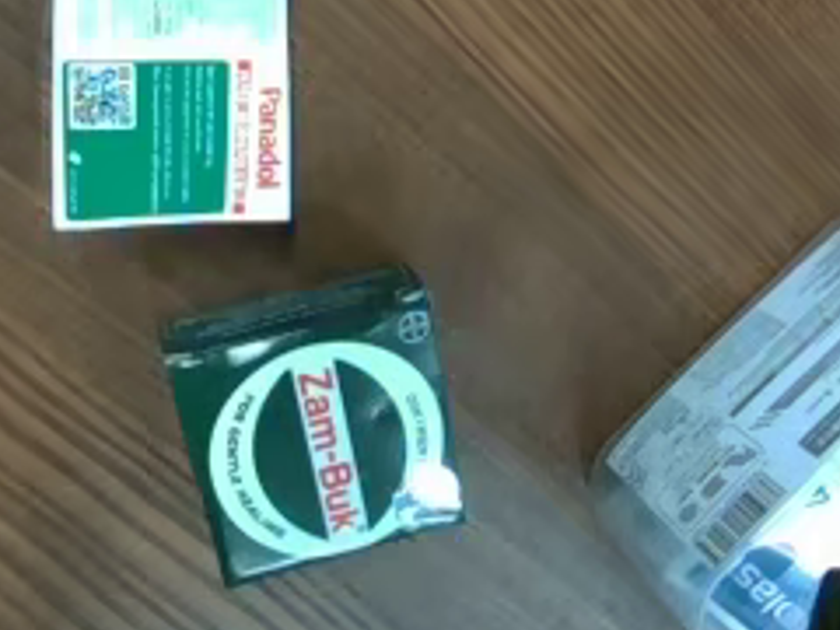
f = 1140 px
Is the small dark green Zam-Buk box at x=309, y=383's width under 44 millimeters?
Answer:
no
